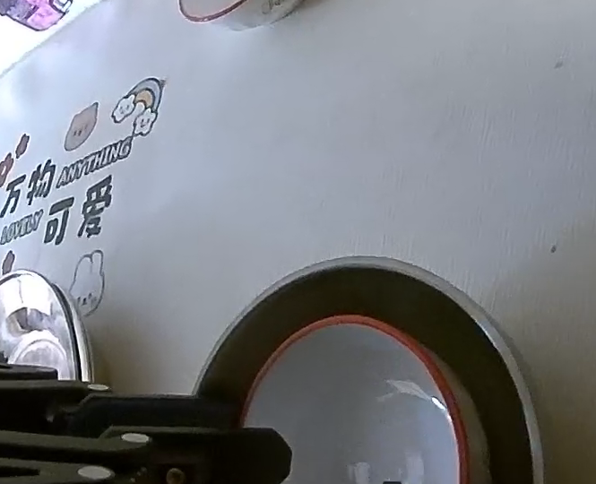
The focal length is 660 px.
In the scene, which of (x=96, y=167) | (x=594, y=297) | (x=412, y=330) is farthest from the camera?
(x=96, y=167)

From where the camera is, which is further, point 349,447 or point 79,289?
point 79,289

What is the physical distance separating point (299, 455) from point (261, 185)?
157mm

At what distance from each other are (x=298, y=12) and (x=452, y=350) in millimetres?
245

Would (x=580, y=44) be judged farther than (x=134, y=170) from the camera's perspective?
No

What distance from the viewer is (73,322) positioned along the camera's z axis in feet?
1.068

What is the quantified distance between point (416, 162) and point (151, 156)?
182 mm

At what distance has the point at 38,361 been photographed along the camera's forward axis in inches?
14.86

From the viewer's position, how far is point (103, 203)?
40.2cm

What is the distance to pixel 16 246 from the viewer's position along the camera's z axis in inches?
18.56

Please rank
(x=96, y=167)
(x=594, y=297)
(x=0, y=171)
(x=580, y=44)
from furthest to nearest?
(x=0, y=171), (x=96, y=167), (x=580, y=44), (x=594, y=297)

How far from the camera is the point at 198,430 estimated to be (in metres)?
0.175

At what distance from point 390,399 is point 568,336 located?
6.6 cm

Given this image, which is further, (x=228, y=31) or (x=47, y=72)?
(x=47, y=72)

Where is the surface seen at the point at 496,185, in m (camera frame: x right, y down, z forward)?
(0.070, -0.021, 0.231)

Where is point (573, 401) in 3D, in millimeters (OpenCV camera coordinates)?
(83, 48, 187)

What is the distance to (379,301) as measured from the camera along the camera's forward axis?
17.1 cm

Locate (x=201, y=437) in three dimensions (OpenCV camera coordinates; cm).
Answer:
(-2.6, 5.0, 16.9)

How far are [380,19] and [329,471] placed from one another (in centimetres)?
21.1

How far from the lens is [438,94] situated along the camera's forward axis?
264mm

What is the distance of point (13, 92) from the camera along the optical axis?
1.925ft

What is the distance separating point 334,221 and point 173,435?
0.132m

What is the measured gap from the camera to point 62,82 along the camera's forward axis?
1.688 feet
